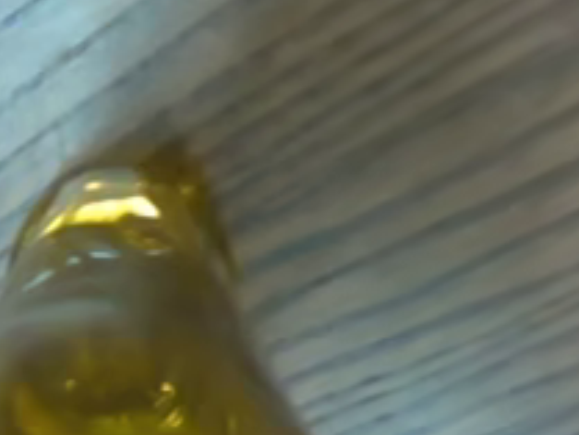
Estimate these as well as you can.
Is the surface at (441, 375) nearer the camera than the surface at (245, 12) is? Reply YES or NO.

NO.

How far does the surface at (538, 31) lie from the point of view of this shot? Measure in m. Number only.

0.181

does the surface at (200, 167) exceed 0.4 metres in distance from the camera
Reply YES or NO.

NO.

